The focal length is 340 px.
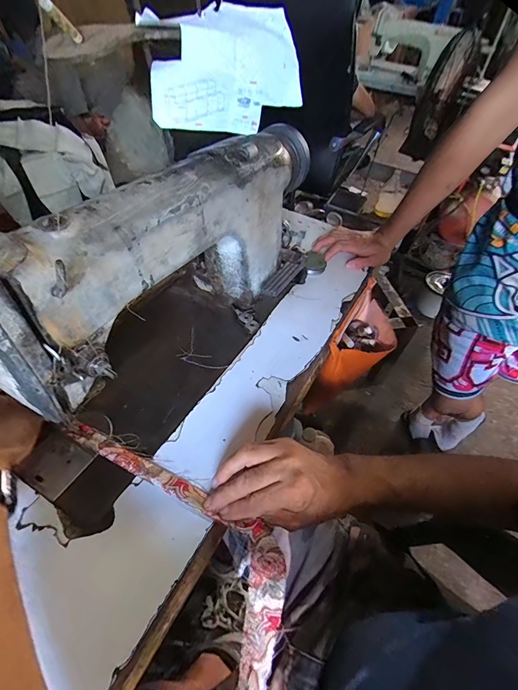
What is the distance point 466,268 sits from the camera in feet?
2.348

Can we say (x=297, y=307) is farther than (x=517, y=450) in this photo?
No

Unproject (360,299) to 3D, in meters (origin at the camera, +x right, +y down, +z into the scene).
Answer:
(0.184, -0.081, 0.615)

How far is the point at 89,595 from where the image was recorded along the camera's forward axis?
290 millimetres

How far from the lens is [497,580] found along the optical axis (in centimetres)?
46.3

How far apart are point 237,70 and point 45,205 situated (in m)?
1.148

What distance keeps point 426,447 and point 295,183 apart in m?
1.056

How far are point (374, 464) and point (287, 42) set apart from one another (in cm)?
73.8

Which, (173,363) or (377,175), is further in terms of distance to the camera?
(377,175)

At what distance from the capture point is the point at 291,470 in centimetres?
31.9

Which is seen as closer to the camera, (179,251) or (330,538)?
(179,251)

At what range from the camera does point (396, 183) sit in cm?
227.6

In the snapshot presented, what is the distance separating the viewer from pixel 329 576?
468 mm

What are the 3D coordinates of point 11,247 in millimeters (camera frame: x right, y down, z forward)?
(-163, -63, 224)

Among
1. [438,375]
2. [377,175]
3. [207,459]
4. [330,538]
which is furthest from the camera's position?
[377,175]

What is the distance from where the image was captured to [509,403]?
138.3cm

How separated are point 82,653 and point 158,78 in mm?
717

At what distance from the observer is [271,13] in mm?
637

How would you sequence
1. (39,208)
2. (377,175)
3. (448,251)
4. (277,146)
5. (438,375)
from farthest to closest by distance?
(377,175) > (448,251) > (39,208) > (438,375) > (277,146)

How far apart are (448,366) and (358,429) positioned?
1.808 ft

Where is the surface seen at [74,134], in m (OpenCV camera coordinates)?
(-0.762, -0.870, 1.423)

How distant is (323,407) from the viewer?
1.285 m

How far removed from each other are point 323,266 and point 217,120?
1.058 ft
